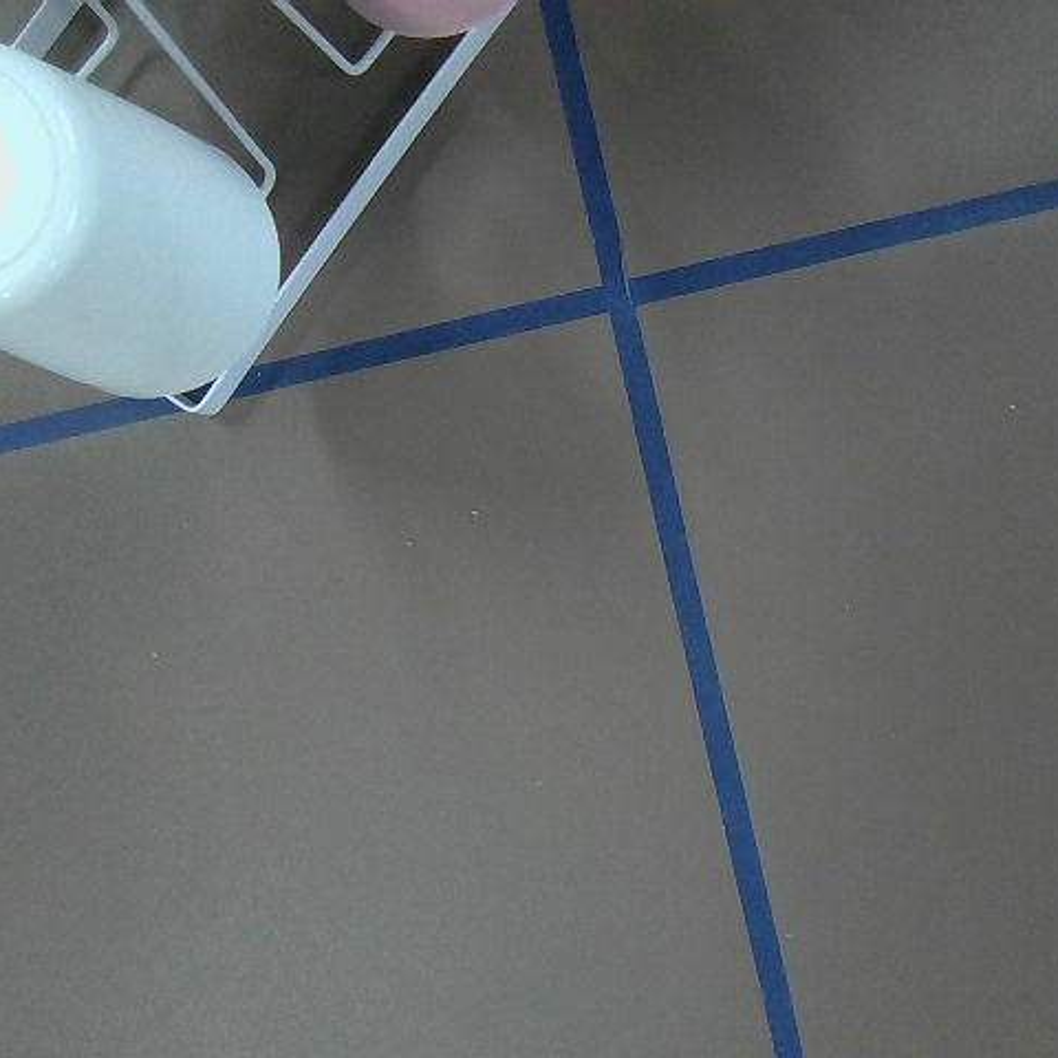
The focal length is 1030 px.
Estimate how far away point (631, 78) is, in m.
0.358
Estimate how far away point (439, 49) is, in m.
0.356
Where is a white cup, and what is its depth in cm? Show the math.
Location: (104, 247)
Edges: (18, 355), (131, 103)
Size in the image = sqrt((131 - 18)**2 + (355 - 103)**2) = 276 px
Actual size ~ 6.1 cm
Depth = focal length * actual size / size in the image = 1030 * 6.1 / 276 = 22.8 cm
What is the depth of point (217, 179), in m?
0.252
